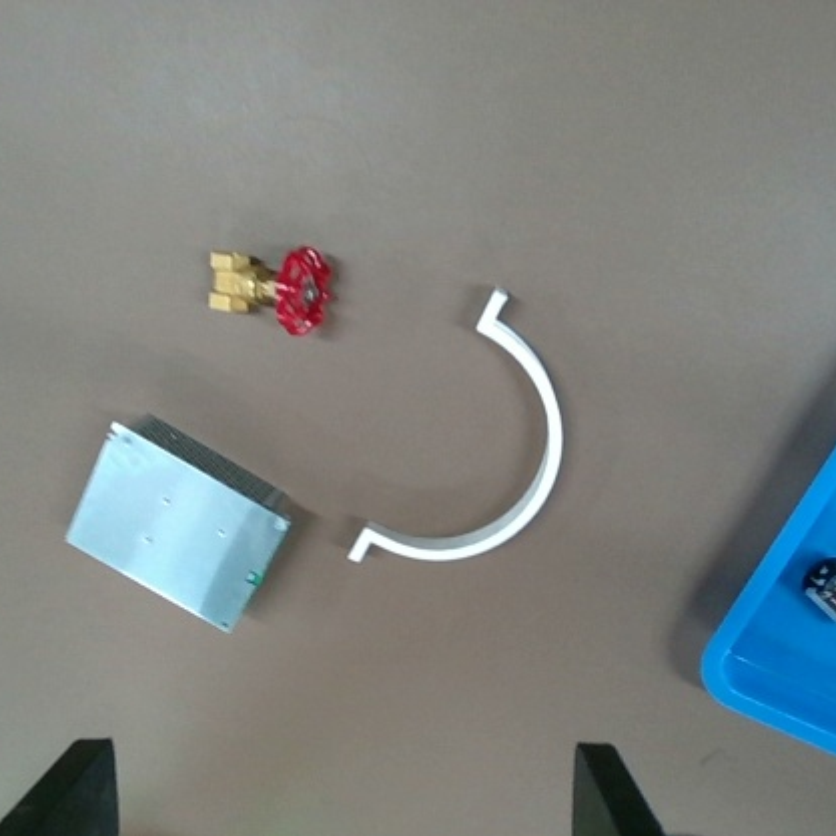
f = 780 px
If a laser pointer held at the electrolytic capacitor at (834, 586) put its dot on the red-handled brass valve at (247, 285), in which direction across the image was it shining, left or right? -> Left.
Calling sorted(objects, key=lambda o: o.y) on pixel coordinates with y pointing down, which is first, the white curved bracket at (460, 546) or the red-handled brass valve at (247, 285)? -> The red-handled brass valve.
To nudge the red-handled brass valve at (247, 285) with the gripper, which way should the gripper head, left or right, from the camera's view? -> Left.
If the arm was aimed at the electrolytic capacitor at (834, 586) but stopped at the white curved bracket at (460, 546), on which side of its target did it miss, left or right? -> Left.
